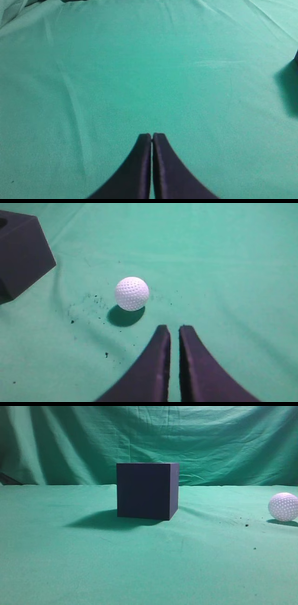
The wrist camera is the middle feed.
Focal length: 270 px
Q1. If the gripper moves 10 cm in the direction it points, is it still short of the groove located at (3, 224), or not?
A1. yes

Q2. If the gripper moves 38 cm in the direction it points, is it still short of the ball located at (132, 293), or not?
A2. no

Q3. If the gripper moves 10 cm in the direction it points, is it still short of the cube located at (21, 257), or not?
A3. yes

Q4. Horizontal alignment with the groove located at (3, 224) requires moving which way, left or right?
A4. left

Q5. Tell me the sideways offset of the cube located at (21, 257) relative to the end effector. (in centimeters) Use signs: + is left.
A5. +18.6

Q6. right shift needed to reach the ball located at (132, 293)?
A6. no

